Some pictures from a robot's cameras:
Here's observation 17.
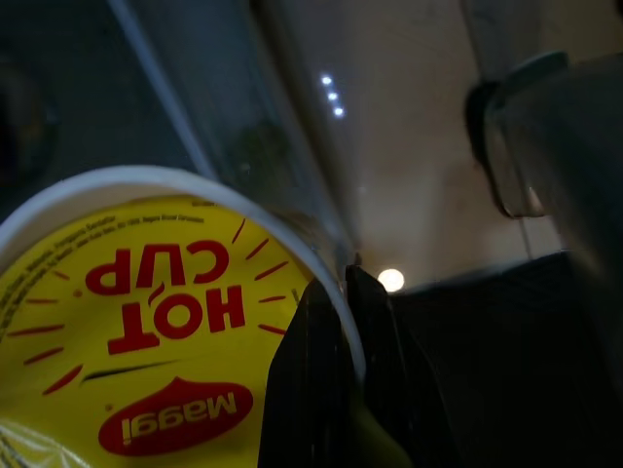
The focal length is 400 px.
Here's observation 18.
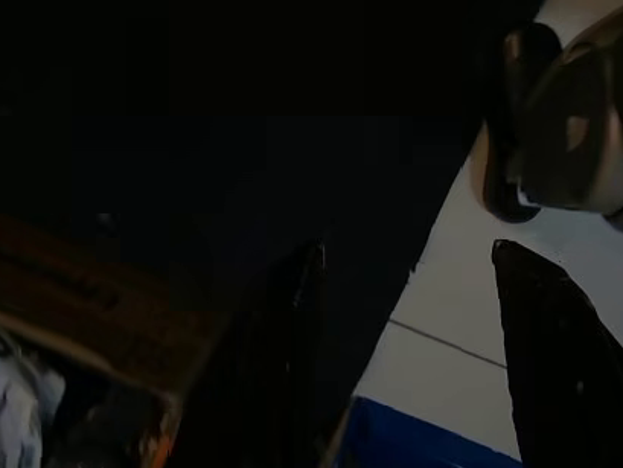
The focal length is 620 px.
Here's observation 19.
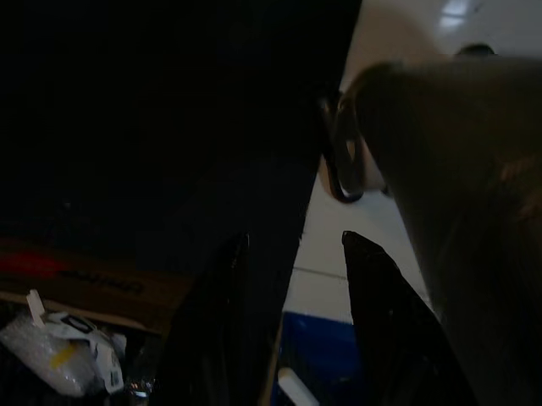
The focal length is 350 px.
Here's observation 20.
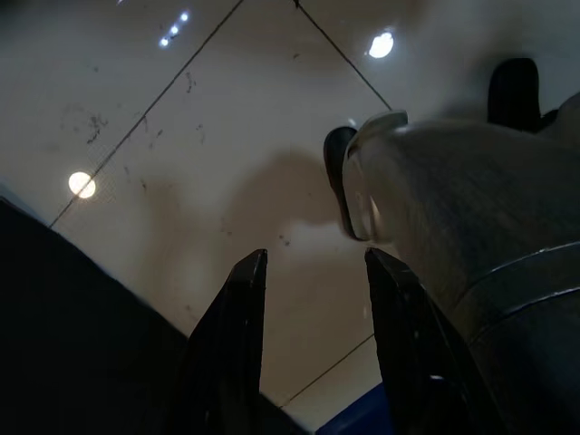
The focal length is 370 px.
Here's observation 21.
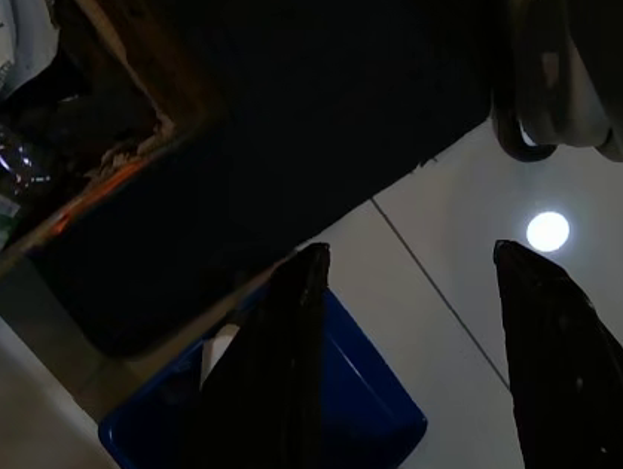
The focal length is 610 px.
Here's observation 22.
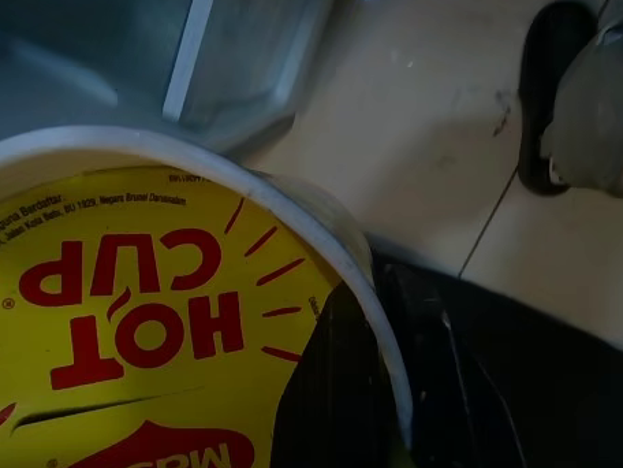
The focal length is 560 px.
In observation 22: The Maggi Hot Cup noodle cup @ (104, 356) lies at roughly 11.0 centimetres from the camera.
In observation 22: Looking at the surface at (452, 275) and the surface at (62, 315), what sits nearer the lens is the surface at (62, 315).
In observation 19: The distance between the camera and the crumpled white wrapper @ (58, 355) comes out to 44.0 centimetres.
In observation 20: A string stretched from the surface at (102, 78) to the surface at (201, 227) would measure 26.9 centimetres.
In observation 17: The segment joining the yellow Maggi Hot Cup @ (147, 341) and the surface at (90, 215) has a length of 3.4 centimetres.
